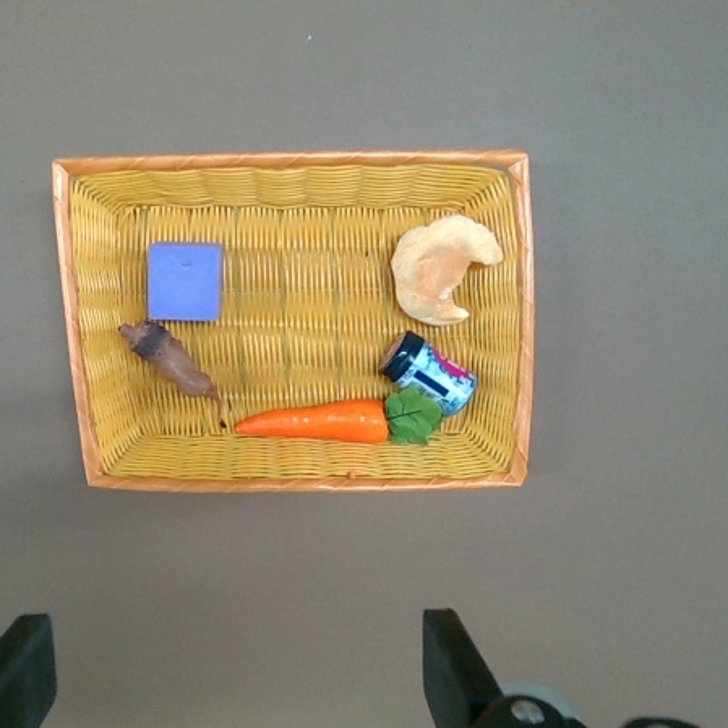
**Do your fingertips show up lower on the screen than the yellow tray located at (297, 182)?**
Yes.

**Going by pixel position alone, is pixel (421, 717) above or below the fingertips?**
In the image, pixel (421, 717) is below the fingertips.

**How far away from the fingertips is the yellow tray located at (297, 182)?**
43.9 centimetres, roughly.

